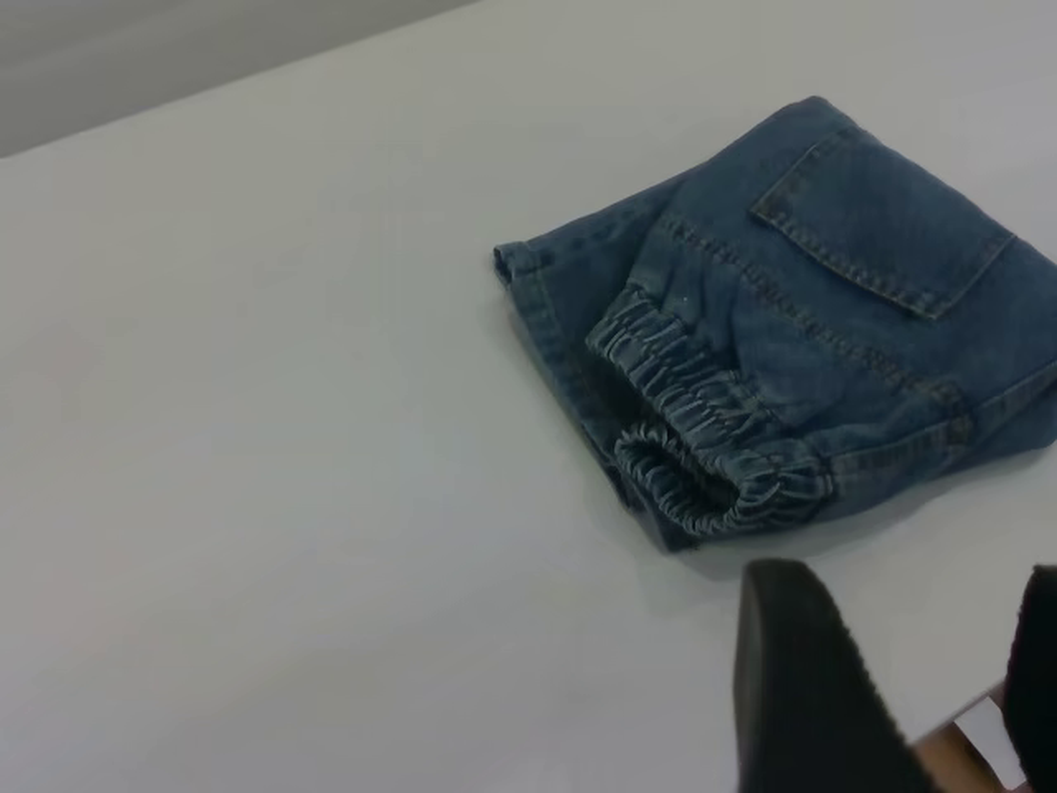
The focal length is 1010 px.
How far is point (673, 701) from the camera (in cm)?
44.1
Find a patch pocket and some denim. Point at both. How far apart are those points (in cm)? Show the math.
Patch pocket: pixel (867, 213), depth ≈ 56.4 cm
Denim: pixel (798, 331), depth ≈ 51.6 cm
Offset in the image plane ≈ 8.5 cm
Depth offset = 56.4 - 51.6 = 4.8 cm
Total distance = sqrt(offset in the image plane^2 + depth offset^2) = sqrt(8.5^2 + 4.8^2) = 9.8 cm
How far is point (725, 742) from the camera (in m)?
0.430
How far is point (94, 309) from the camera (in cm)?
57.0
